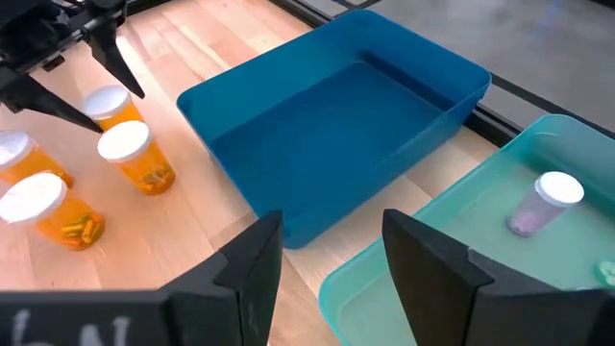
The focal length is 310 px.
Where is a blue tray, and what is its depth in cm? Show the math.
Pixel: (335, 125)
Endpoints: (231, 179), (422, 36)
Apparent size = sqrt((422 - 231)**2 + (179 - 36)**2) = 239 px
True size ~ 25.4 cm
Distance = focal length * true size / apparent size = 310 * 25.4 / 239 = 32.9 cm
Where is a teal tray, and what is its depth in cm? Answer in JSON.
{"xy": [471, 252], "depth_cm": 7.4}
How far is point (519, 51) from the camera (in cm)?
117.7
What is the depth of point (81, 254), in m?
0.286
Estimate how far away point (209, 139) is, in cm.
35.2
